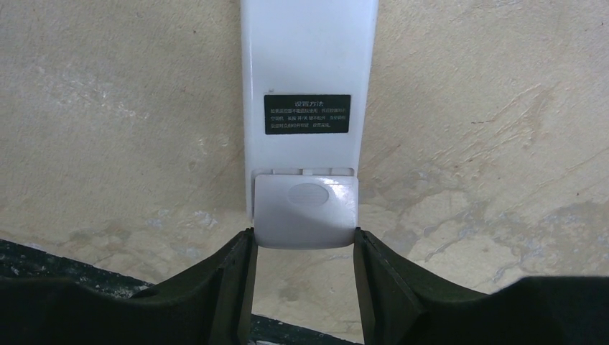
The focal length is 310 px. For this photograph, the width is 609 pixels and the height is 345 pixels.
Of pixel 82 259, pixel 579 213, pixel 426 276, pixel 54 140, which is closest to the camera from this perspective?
pixel 426 276

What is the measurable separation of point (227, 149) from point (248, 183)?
23 mm

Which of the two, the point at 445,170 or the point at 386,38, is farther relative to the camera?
the point at 445,170

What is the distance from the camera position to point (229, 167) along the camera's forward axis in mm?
157

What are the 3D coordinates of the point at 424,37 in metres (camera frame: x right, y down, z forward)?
(0.054, -0.066, 0.146)

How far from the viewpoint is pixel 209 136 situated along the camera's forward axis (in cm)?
14.8

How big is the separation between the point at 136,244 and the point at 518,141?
222 millimetres

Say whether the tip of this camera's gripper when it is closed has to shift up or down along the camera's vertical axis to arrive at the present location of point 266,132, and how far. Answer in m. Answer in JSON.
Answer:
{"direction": "up", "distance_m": 0.045}

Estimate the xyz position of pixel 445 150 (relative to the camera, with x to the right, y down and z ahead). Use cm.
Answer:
(7.6, -1.5, 17.4)

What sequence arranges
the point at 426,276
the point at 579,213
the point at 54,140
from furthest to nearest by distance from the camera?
the point at 579,213, the point at 54,140, the point at 426,276

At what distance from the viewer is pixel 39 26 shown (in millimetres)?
120

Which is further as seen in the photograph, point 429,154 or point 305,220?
point 429,154

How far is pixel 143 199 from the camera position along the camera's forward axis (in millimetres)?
156

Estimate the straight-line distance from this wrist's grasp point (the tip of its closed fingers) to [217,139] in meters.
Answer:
0.061

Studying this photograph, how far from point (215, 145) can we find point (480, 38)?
139mm

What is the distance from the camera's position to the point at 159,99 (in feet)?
0.453

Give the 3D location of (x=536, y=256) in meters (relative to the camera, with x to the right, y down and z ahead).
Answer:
(0.163, 0.057, 0.223)

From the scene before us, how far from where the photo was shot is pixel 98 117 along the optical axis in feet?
0.449

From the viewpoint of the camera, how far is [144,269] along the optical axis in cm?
17.4

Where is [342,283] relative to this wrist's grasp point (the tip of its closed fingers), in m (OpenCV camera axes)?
(0.023, 0.043, 0.054)

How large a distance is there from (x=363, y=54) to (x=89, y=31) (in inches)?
4.33

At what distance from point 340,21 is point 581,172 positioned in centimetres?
18.9

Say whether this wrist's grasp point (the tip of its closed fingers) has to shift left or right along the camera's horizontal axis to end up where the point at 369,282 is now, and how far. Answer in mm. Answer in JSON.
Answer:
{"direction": "right", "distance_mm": 22}

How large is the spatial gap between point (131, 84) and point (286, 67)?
6.9 cm

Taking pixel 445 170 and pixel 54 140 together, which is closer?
pixel 54 140

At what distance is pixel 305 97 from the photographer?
0.420 ft

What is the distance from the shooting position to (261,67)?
12.1cm
